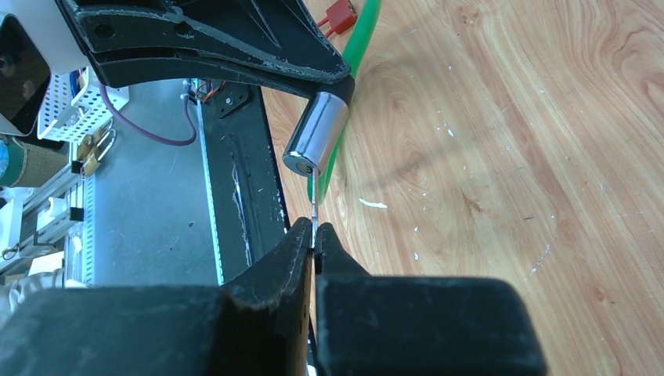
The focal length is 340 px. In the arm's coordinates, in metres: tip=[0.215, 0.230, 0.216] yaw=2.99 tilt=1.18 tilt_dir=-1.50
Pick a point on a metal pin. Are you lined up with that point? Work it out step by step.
Metal pin: pixel (314, 178)
Spot straight below the gripper: (428, 250)
Error right in the image ≈ -0.003 m
Error up in the image ≈ 0.024 m
Image right, in the arm's axes = (cos(yaw), sin(yaw)) = (cos(2.99), sin(2.99)) = (-0.989, 0.151)
Image up, in the arm's axes = (-sin(yaw), cos(yaw)) = (-0.151, -0.989)
Move = error right × image right + error up × image up = -0.003 × (-0.989, 0.151) + 0.024 × (-0.151, -0.989) = (-0.001, -0.024) m
New position = tip + move = (0.215, 0.230) + (-0.001, -0.024) = (0.214, 0.206) m
Length of the move = √((-0.001)² + (-0.024)²) = 0.024 m
Lined up (within 0.02 m)? 0.024 ≥ 0.02, so no
